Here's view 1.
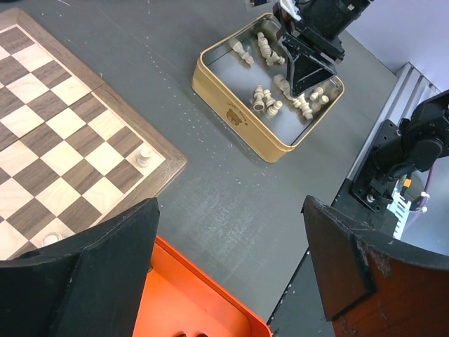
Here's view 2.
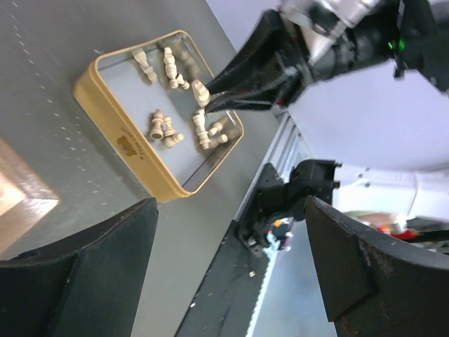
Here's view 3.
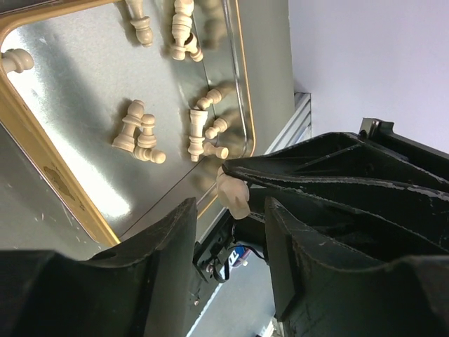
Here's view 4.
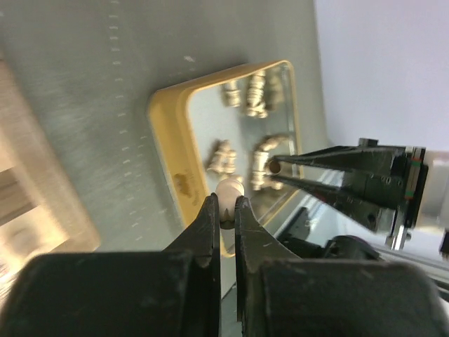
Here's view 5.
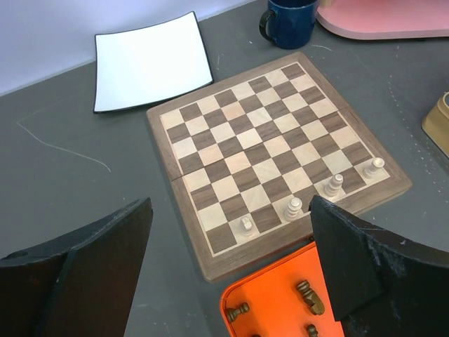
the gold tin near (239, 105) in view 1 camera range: 14.4 inches.
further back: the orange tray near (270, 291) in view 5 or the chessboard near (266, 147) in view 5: The chessboard.
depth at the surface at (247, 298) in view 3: 23.0 inches.
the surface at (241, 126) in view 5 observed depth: 16.4 inches.
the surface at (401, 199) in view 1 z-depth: 18.9 inches.
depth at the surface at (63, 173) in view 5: 17.4 inches.
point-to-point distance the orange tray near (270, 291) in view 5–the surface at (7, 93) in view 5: 25.2 inches.
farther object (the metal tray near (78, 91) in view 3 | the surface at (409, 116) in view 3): The surface at (409, 116) in view 3.
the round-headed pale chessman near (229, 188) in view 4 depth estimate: 5.5 inches.
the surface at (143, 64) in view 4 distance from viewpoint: 9.9 inches.
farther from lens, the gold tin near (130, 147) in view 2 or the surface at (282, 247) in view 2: The surface at (282, 247) in view 2.
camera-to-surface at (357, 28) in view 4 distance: 20.1 inches.
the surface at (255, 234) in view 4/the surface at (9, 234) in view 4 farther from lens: The surface at (9, 234) in view 4.
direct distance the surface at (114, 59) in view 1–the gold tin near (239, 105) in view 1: 7.5 inches.
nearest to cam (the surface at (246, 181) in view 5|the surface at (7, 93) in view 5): The surface at (246, 181) in view 5.
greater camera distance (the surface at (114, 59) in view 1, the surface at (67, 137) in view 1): The surface at (114, 59) in view 1.
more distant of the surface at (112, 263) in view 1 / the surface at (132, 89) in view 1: The surface at (132, 89) in view 1.
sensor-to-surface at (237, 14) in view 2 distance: 23.9 inches.
